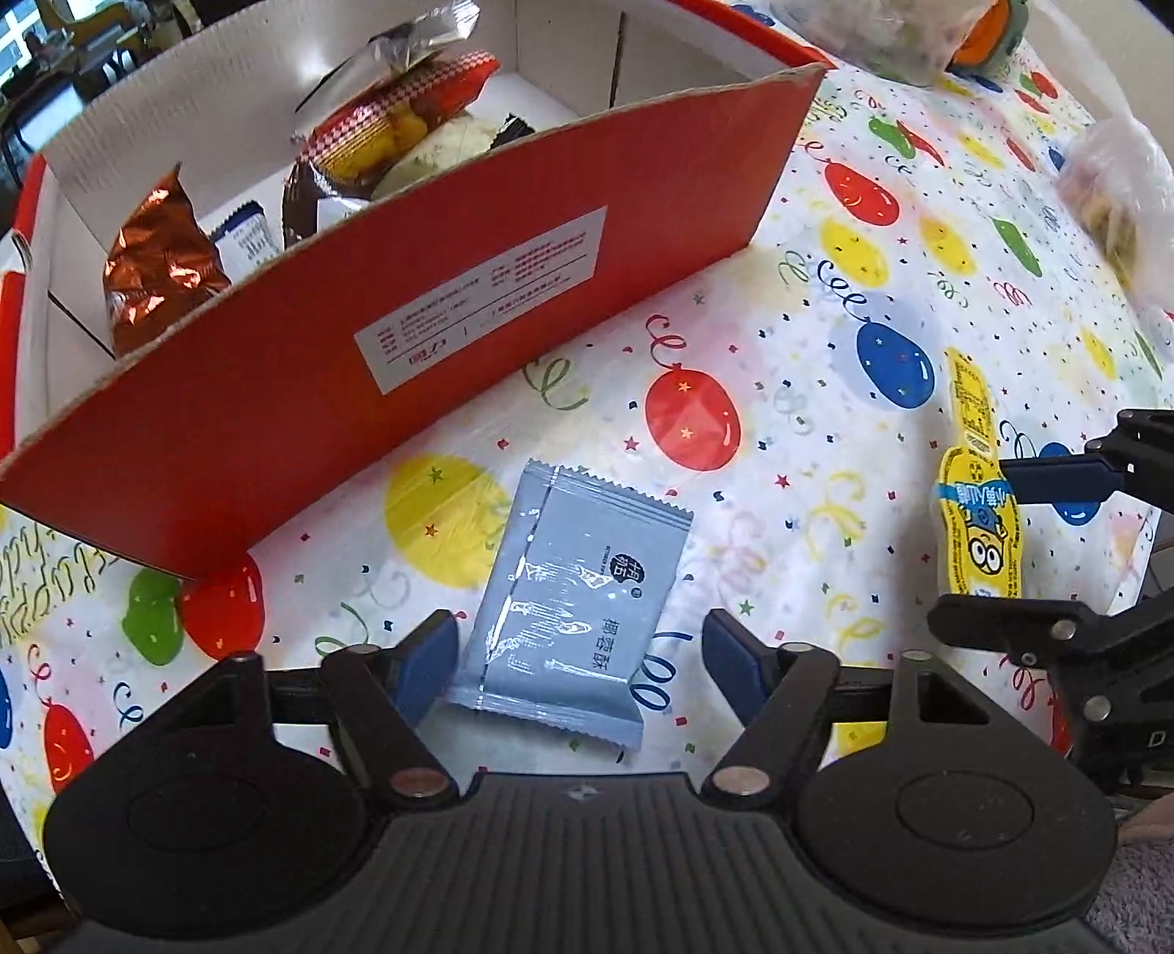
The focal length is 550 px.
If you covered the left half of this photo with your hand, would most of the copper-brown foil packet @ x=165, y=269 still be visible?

No

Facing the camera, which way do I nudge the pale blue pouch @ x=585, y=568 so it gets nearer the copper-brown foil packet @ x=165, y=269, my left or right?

Right

